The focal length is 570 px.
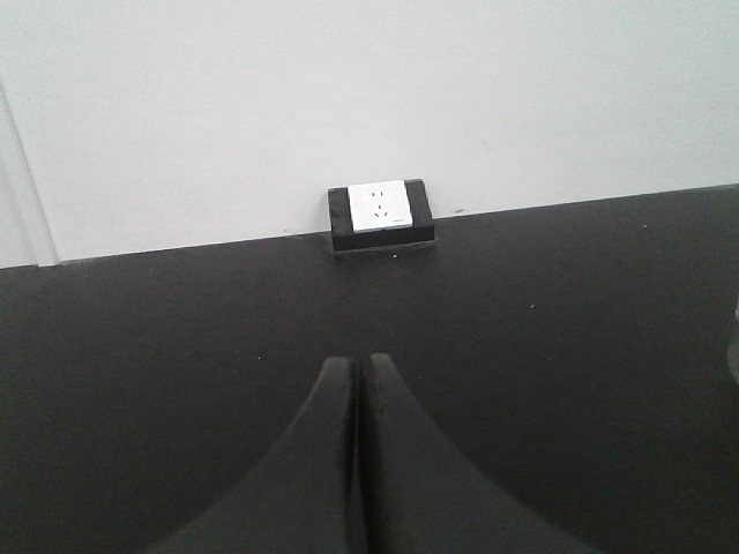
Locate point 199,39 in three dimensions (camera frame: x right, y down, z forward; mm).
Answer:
(-212, -282, 763)

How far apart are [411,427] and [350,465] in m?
0.015

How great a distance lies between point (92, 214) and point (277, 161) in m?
0.285

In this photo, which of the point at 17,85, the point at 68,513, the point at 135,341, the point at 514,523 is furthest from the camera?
the point at 17,85

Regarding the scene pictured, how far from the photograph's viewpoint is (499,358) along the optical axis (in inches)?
20.84

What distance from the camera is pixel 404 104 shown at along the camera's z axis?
0.816m

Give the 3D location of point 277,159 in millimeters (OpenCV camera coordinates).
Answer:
(-118, -134, 834)

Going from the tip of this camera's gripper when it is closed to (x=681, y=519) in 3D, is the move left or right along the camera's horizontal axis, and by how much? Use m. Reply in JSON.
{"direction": "right", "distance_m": 0.201}

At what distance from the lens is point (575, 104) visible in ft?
2.744

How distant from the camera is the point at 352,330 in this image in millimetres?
599

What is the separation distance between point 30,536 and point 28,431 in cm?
12.8

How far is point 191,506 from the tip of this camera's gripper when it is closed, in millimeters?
340

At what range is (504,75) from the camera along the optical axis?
0.810m

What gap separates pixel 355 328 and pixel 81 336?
31.1cm

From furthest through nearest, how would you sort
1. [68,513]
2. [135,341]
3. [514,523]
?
[135,341], [68,513], [514,523]

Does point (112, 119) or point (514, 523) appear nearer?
point (514, 523)

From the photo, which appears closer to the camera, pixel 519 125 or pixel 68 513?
pixel 68 513

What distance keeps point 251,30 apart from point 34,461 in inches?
22.31

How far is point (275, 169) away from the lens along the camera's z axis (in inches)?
33.05

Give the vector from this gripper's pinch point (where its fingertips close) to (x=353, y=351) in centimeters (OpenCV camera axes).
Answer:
(-0.4, 7.0, 44.4)

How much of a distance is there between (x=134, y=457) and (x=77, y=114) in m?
0.529

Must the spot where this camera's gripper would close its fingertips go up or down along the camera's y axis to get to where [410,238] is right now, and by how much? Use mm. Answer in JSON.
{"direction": "up", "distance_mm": 48}

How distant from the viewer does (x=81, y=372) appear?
575mm

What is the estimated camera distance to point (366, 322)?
2.008 ft

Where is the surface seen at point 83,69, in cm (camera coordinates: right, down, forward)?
(-36.8, -24.3, 76.7)

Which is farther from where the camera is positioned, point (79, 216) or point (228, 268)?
point (79, 216)

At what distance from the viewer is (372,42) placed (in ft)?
2.552
